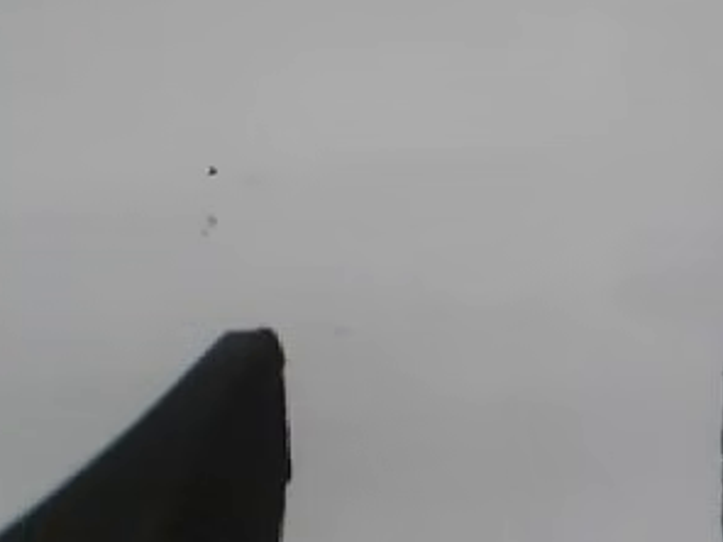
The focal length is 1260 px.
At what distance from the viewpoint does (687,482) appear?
34.5 cm

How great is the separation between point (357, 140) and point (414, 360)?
3.18 inches

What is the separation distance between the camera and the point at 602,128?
1.326 ft

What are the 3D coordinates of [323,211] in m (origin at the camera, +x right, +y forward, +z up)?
(-0.012, 0.400, 0.019)

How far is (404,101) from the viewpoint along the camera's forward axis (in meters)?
0.418

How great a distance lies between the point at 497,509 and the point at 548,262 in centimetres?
7.7

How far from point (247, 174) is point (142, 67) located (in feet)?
0.197

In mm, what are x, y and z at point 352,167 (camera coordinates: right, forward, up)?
(-3, 407, 33)

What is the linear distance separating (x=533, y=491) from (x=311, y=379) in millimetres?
72

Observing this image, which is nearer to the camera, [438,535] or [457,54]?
[438,535]

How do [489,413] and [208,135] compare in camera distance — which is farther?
[208,135]

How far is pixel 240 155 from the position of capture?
0.414 meters

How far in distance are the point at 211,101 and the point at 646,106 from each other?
0.145m

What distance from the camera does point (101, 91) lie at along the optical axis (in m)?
0.433

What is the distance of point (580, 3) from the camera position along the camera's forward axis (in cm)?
43.1

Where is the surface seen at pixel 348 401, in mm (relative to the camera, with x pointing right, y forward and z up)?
(-3, 368, -37)

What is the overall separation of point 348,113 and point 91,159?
0.083 meters

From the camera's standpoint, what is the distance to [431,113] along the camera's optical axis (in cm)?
41.4

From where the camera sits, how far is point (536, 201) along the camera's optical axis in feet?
1.290

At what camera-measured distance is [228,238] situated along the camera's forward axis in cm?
39.9

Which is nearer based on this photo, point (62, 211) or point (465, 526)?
point (465, 526)
